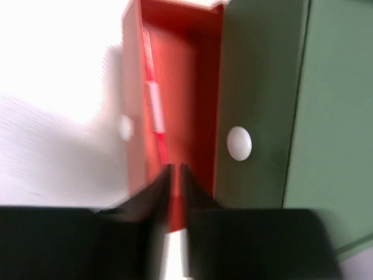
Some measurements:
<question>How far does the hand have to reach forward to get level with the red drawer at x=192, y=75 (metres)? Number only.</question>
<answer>0.124</answer>
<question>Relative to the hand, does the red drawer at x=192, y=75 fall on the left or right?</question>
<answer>right</answer>
